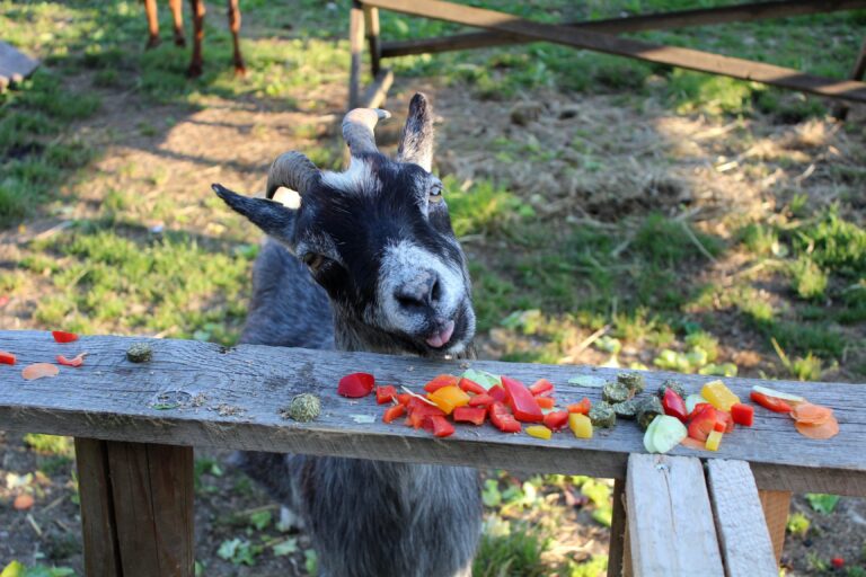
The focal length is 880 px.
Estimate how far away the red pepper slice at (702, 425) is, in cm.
192.7
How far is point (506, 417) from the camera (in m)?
1.949
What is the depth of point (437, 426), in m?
1.927
